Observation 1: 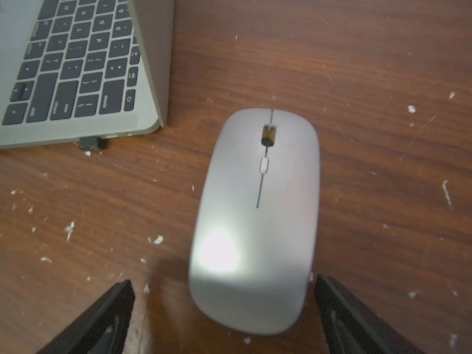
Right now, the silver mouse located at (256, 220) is 1.5 inches from the gripper tips.
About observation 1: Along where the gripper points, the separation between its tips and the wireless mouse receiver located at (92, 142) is 2.7 inches.
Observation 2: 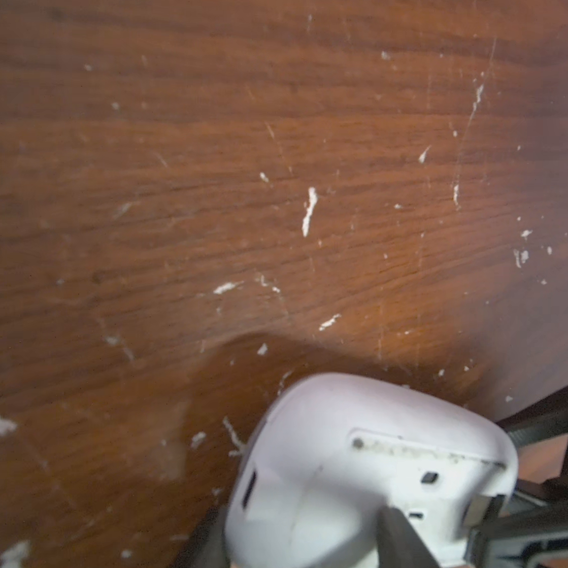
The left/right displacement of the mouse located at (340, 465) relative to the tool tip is 0.4 inches right.
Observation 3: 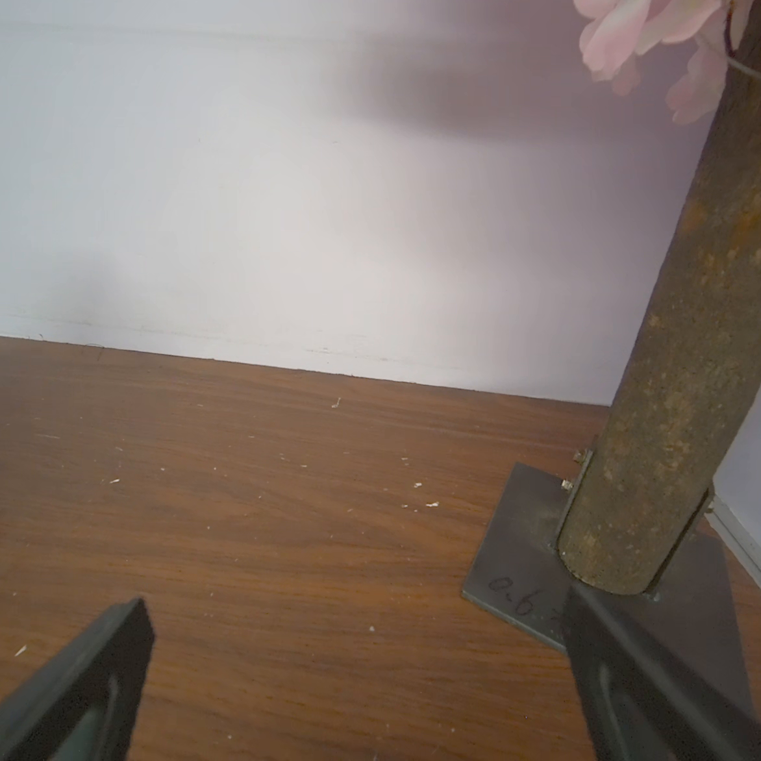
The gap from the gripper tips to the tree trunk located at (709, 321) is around 8.3 inches.
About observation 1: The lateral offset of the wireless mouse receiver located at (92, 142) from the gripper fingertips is 3.4 inches left.
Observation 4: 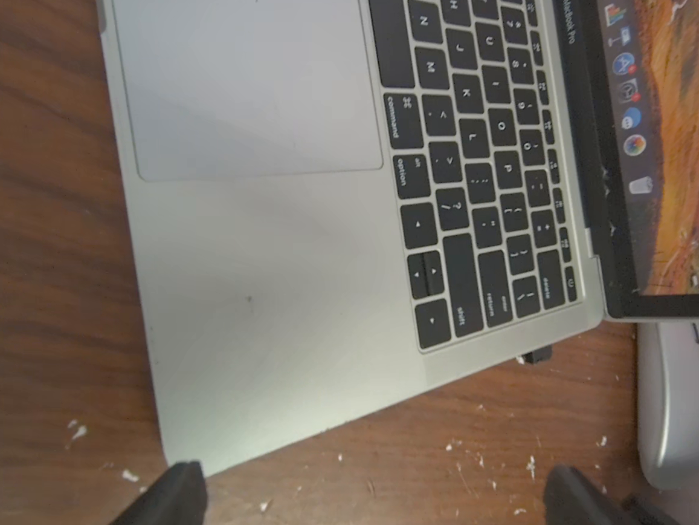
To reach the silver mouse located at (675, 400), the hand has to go right.
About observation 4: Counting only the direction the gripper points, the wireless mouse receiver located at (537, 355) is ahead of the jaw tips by 4.2 inches.
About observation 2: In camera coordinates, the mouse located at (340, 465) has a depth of 3.5 inches.
